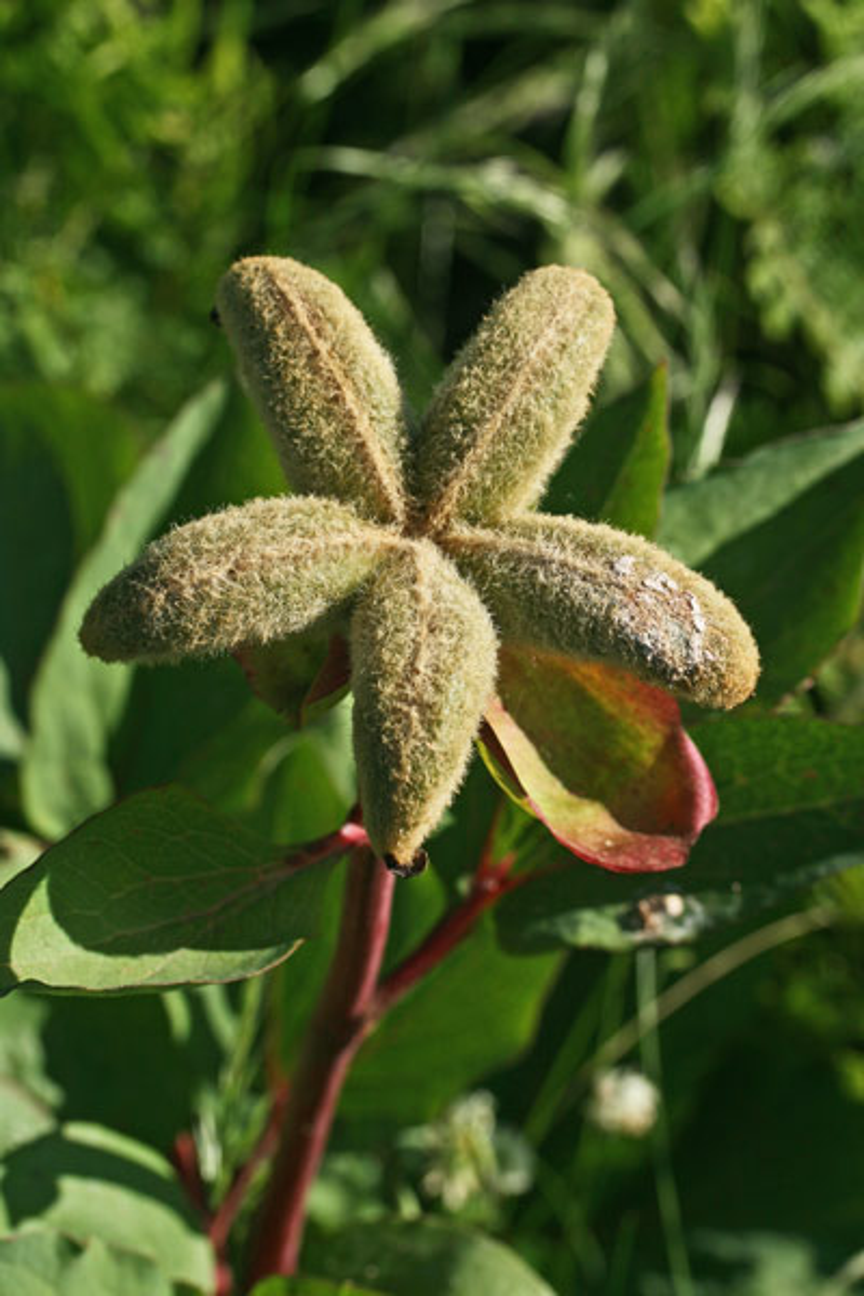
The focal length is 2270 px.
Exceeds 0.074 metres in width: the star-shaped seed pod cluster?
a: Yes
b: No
b
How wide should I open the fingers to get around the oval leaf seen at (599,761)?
0.017 metres.
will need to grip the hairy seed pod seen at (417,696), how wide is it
0.012 metres.
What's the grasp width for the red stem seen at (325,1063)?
0.005 metres.
